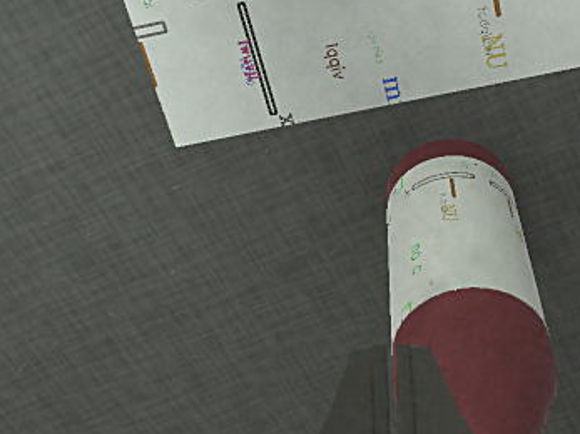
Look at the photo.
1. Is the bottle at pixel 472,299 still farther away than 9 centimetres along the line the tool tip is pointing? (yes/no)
Yes.
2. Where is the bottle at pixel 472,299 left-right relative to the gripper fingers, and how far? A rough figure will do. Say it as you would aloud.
Right by three centimetres.
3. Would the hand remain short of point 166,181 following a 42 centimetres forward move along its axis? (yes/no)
No.
